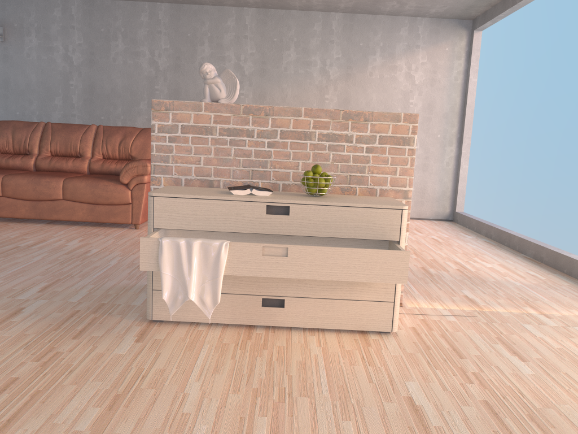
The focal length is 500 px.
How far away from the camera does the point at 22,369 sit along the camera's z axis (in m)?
1.82

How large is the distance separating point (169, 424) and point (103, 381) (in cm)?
39

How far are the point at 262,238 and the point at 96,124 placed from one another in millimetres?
4624

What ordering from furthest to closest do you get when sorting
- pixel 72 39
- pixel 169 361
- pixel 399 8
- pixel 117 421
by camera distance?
pixel 72 39, pixel 399 8, pixel 169 361, pixel 117 421

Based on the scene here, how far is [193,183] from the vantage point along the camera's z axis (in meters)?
2.69

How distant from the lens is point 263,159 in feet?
8.78

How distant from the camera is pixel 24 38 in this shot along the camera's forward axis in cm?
610

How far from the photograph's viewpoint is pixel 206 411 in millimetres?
1601

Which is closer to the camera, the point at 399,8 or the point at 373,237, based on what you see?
the point at 373,237

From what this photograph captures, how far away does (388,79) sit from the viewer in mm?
6172

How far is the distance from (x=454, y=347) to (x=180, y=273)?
1.25 metres

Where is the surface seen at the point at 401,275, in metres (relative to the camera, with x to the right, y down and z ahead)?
(0.47, 0.24, 2.08)

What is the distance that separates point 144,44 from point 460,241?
433 cm

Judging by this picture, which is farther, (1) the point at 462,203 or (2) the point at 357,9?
(1) the point at 462,203

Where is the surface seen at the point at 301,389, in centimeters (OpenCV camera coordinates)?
(5, 61, 178)

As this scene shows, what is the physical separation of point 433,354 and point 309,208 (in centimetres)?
83

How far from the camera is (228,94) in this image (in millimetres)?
2682

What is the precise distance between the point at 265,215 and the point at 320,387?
0.80m

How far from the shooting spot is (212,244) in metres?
2.05

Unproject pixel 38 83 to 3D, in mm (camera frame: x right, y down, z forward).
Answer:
(-3094, -1646, 6173)

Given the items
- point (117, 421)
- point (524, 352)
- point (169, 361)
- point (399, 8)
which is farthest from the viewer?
point (399, 8)

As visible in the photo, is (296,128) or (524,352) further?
(296,128)

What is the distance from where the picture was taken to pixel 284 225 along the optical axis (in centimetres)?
227
